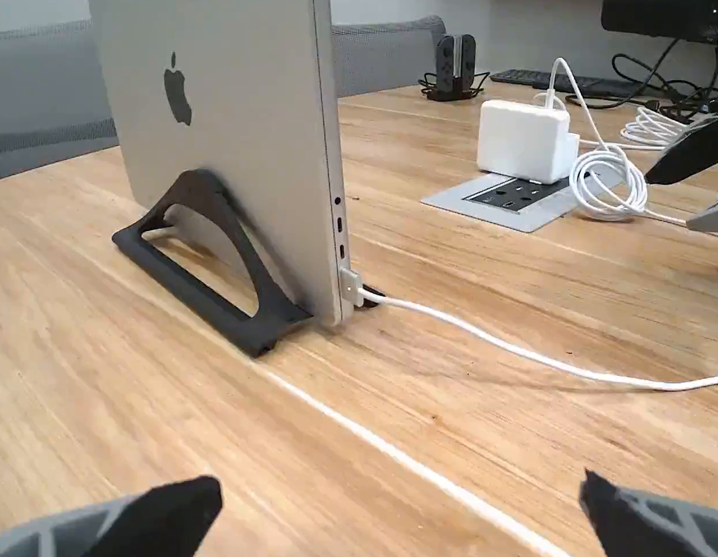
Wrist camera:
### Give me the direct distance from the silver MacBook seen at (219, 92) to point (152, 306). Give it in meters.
0.143 m

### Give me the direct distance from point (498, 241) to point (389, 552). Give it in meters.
0.306 m

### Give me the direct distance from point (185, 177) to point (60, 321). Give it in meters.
0.125 m

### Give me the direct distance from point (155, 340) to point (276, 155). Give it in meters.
0.132 m

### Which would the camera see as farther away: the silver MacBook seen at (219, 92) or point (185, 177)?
point (185, 177)

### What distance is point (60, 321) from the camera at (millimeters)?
357 mm

